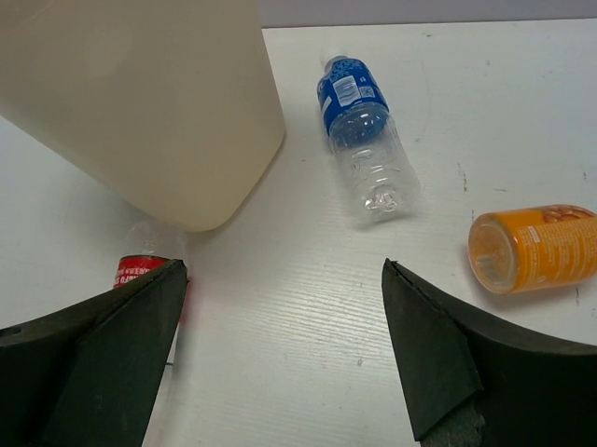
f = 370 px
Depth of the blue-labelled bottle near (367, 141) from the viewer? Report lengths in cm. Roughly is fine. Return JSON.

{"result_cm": 37}

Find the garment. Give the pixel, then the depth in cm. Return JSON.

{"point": null, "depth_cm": null}

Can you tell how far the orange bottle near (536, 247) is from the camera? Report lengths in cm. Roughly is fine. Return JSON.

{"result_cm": 25}

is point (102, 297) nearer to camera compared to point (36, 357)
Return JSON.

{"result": false}

